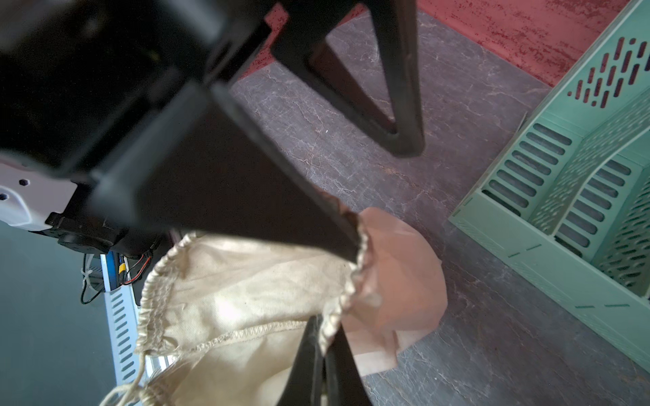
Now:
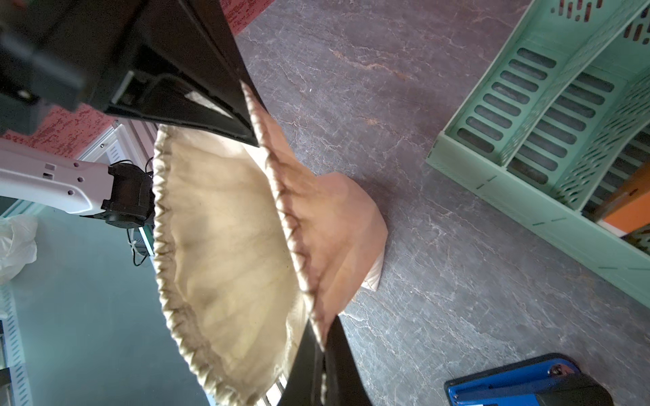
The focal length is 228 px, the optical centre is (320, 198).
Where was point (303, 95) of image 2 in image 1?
[318, 135]
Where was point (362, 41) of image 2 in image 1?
[381, 95]
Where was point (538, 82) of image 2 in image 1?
[557, 156]
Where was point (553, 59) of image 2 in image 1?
[568, 137]
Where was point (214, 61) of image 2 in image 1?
moved
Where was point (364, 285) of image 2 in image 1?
[376, 364]
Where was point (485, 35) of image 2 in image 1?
[501, 108]
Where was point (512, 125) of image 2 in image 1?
[536, 194]
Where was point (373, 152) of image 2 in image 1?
[390, 202]
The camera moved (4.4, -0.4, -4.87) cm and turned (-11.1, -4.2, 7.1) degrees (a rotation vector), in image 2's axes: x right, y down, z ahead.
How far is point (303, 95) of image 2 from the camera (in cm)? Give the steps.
Same point in image 1: (318, 135)
Lens distortion: small, but non-square pixels can throw off triangulation
Depth ~ 46.5 cm
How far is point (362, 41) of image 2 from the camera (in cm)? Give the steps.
Same point in image 1: (381, 95)
Lens distortion: small, but non-square pixels can throw off triangulation
Depth ~ 46.2 cm
